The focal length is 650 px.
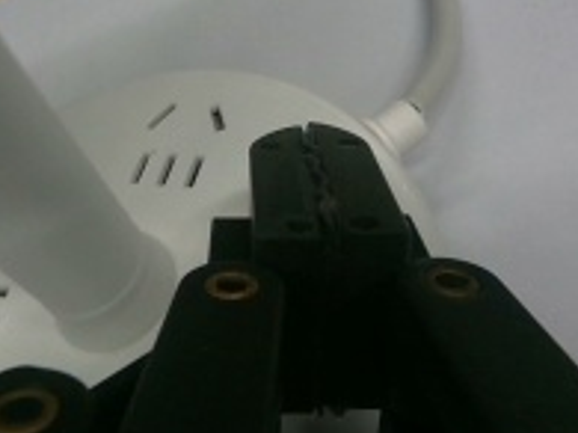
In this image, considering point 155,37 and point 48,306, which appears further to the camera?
point 155,37

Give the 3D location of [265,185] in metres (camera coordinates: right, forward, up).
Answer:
(-0.003, 0.090, 0.004)

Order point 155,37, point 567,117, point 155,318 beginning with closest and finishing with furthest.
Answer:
point 155,318, point 567,117, point 155,37

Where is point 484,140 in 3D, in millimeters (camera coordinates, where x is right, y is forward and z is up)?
(46, 155, 18)

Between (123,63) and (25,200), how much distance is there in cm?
12.6

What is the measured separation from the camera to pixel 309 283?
0.265ft

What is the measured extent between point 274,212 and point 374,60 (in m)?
0.105

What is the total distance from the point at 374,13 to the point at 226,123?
0.075m

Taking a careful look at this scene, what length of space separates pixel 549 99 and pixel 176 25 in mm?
116

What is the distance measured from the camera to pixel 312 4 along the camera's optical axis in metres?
0.196

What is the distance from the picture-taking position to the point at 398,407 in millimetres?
79

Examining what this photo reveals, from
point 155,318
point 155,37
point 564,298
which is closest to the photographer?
point 155,318

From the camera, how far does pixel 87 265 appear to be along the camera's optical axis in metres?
0.101

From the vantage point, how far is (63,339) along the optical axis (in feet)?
0.382

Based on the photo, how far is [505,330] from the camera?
6.9 cm

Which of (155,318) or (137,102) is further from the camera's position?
(137,102)

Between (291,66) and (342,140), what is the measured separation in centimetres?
8.7

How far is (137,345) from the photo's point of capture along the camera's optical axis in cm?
10.7

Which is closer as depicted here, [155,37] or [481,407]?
[481,407]

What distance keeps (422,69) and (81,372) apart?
4.45 inches

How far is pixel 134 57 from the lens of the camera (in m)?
0.201

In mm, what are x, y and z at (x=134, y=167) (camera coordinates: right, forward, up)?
(-33, 136, 11)

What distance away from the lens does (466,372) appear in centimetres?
6.3
